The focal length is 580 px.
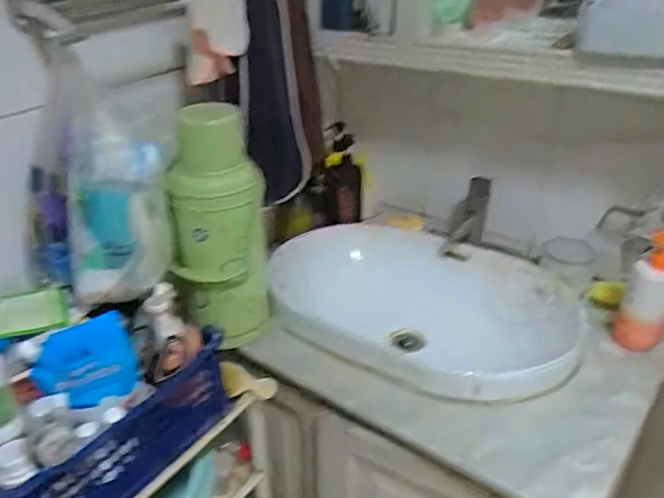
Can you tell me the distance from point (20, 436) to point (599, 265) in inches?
42.44

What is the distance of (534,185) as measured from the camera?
1260 millimetres

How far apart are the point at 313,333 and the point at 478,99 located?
2.426ft

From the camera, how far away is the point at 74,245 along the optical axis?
776 mm

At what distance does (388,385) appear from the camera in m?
0.94

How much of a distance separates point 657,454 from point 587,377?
1.997ft

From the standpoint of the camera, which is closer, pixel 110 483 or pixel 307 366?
pixel 110 483

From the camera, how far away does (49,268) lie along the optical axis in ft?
2.80

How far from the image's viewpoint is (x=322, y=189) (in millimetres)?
1424

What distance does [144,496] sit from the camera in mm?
770

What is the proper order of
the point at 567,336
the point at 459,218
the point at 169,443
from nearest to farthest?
the point at 169,443 → the point at 567,336 → the point at 459,218

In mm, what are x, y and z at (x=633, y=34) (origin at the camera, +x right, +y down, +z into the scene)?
(434, -308, 915)

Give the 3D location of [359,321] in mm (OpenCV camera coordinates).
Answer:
(56, 153, 1206)

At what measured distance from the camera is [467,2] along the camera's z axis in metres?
1.12

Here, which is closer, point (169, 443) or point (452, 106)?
point (169, 443)

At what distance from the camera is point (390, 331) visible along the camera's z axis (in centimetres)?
120.6

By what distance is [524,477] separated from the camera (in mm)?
794

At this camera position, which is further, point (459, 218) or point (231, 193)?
point (459, 218)

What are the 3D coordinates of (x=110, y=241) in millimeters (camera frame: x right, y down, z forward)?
(-308, -10, 779)

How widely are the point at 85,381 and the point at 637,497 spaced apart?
4.338ft

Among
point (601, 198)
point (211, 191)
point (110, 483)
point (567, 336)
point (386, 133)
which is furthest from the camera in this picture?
point (386, 133)

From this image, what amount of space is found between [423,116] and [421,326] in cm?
54.2

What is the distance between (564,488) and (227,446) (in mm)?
592
